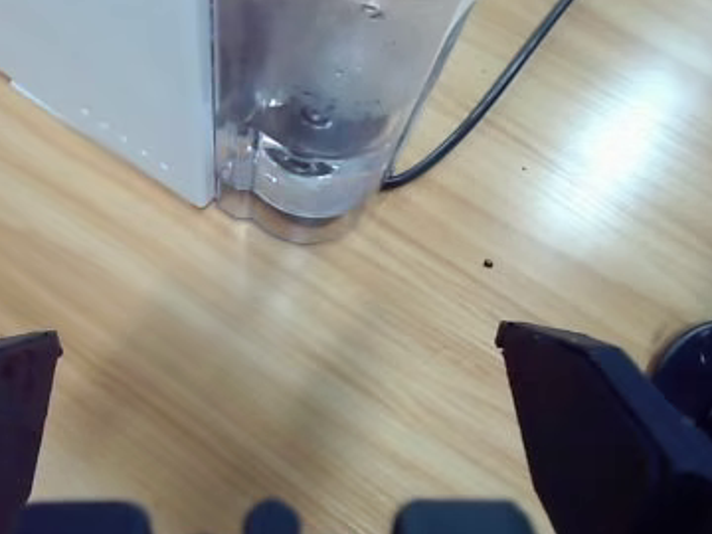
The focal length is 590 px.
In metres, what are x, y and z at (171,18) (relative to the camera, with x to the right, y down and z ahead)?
(-0.061, -0.080, 0.200)

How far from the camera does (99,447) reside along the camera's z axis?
232 mm

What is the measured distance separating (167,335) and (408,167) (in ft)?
0.517

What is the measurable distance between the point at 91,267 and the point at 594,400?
0.787ft

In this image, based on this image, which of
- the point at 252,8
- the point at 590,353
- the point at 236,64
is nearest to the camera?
the point at 590,353

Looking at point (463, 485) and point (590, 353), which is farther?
point (463, 485)

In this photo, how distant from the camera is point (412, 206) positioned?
1.058 ft

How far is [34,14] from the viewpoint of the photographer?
0.242 metres

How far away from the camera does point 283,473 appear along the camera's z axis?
245 mm

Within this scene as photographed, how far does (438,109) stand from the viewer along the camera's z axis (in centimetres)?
35.4

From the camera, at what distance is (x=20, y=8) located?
0.802ft

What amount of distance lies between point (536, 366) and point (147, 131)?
0.698 ft

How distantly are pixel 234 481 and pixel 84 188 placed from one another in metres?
0.162

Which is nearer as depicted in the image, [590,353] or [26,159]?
[590,353]

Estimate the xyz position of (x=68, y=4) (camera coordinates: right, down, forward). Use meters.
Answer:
(-0.108, -0.098, 0.225)

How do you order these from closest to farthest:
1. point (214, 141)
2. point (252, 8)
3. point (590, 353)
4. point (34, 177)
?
point (590, 353), point (252, 8), point (214, 141), point (34, 177)

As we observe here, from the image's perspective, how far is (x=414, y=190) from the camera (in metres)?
0.328

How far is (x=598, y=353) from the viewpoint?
0.310 ft

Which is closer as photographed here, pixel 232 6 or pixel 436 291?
pixel 232 6

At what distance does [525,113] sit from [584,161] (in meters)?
0.042

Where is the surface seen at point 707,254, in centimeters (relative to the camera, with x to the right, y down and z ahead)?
(18.6, -0.5, 34.9)

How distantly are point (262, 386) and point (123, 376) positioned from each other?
6.3 centimetres

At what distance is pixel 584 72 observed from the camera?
1.279 ft
